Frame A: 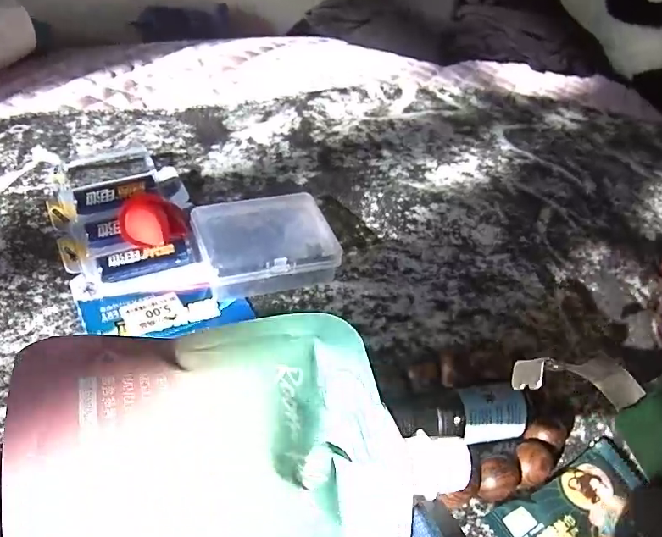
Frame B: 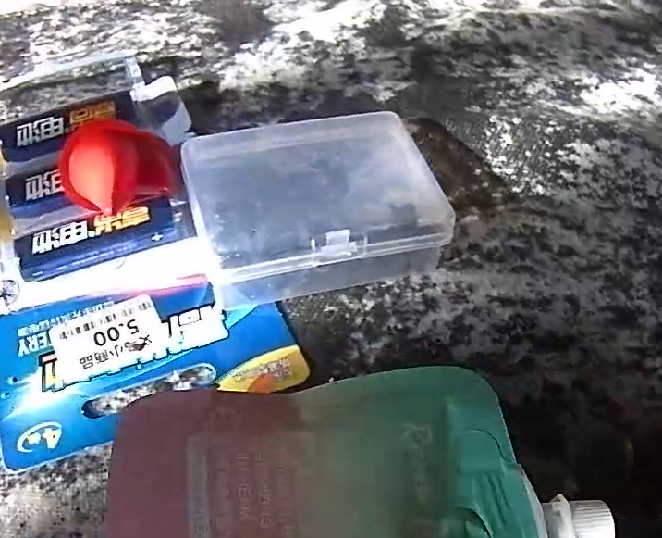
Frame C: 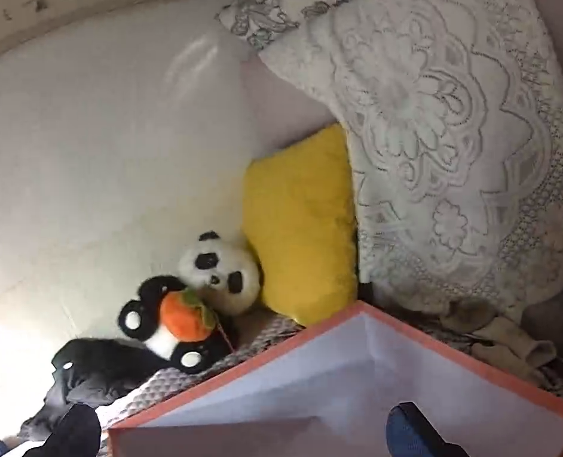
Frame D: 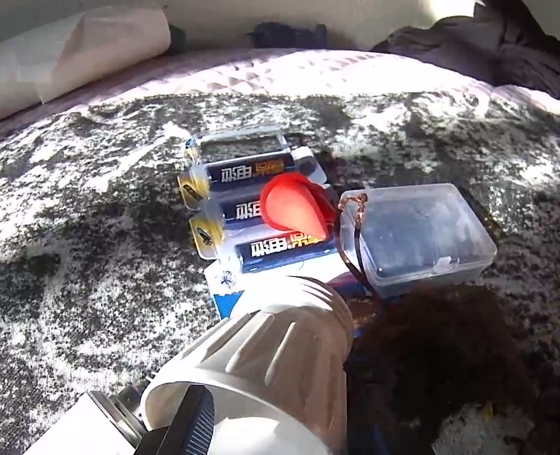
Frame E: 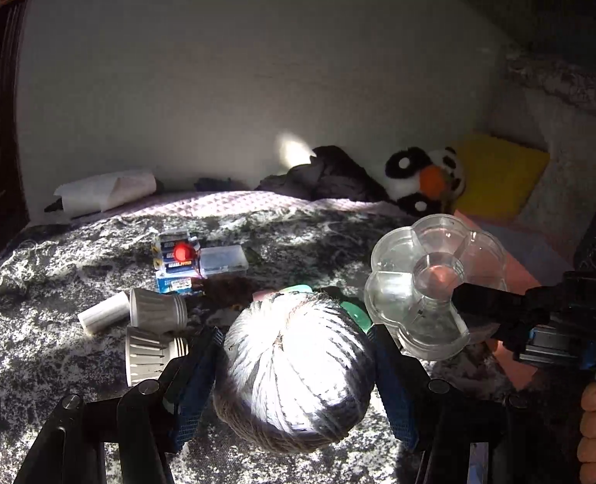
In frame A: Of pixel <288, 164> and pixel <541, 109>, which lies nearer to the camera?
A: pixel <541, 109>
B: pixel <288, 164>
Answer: B
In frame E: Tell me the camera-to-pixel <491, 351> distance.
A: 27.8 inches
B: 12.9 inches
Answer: B
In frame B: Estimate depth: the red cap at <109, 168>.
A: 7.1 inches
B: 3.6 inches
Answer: A
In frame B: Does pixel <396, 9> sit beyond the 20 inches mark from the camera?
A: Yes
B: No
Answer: B
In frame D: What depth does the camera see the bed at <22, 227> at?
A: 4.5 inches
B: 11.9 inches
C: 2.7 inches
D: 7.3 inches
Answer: D
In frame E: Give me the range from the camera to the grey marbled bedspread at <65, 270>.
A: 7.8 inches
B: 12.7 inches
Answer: B
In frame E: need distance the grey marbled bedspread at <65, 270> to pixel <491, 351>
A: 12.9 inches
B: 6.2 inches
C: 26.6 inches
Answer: C
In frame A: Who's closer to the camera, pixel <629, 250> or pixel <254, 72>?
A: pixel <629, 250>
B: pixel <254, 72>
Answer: A
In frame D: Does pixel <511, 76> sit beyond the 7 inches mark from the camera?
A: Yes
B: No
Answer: A
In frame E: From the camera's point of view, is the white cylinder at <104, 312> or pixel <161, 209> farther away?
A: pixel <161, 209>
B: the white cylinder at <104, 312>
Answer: A
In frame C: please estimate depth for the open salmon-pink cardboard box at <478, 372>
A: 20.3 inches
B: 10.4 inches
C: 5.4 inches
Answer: B
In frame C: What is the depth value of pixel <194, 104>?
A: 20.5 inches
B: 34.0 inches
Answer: B
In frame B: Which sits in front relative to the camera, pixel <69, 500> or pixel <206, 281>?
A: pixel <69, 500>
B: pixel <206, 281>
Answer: A
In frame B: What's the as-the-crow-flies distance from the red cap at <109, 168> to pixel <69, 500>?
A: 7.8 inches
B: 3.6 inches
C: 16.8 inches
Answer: B
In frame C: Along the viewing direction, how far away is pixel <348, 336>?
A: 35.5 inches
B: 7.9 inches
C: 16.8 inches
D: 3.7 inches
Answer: C
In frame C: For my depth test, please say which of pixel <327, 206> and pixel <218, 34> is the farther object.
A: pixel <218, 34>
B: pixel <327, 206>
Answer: A
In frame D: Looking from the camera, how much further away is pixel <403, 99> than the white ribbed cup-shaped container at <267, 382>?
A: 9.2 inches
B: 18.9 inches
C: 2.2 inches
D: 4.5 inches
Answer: A
